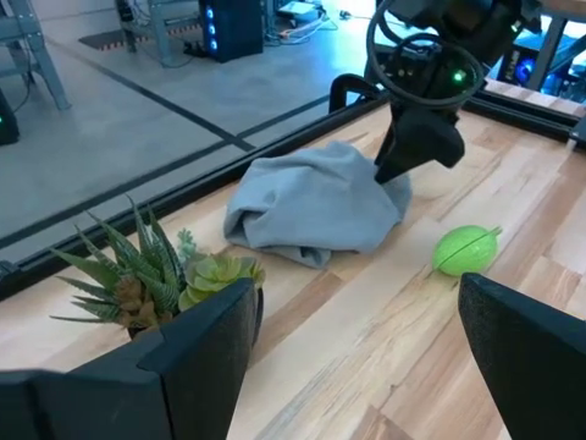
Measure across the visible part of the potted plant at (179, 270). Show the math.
True size ≈ 13.0 cm
Edges: (79, 269), (262, 272)
Apparent size = √((262 − 79)² + (272 − 269)²) = 183 px
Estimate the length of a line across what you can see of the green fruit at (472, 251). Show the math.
True size ≈ 6.0 cm
Edges: (435, 251), (497, 251)
Apparent size = 497 − 435 = 62 px
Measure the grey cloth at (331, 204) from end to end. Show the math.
True size ≈ 18.9 cm
Edges: (242, 178), (394, 224)
Apparent size = √((394 − 242)² + (224 − 178)²) = 159 px
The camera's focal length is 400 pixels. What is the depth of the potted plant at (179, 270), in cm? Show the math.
Distance = focal length × true size ÷ apparent size = 400 × 13.0 ÷ 183 = 28.4 cm
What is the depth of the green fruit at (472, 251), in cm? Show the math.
Distance = focal length × true size ÷ apparent size = 400 × 6.0 ÷ 62 = 38.7 cm
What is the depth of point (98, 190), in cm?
198.7
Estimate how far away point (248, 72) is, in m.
3.245
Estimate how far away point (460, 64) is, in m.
0.367
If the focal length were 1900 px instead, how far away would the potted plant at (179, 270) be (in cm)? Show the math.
Distance = focal length × true size ÷ apparent size = 1900 × 13.0 ÷ 183 = 135.0 cm
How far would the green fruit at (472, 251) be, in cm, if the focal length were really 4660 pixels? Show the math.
Distance = focal length × true size ÷ apparent size = 4660 × 6.0 ÷ 62 = 451.0 cm
